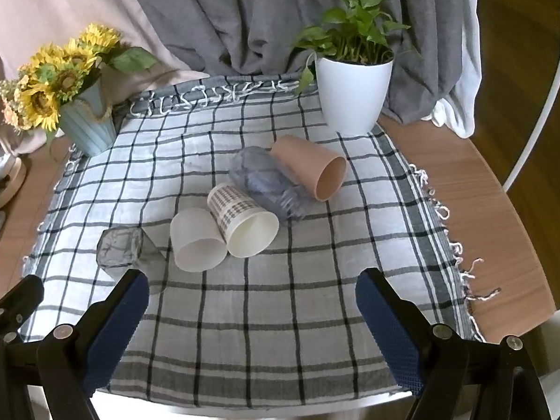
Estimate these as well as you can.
Any idea how wide the white cup at pixel (199, 247) is? Tell me briefly. 63 mm or so.
Judging by the image, how wide do you think the patterned paper cup at pixel (248, 229) is? Tell me briefly. 61 mm
What's the straight distance from the white cup at pixel (199, 247) over to the checked cloth at pixel (266, 330)? Tell me briefly. Around 127 mm, point to point.
Could you figure out which of the white plant pot and the checked cloth is farther away? Tell me briefly. That's the white plant pot.
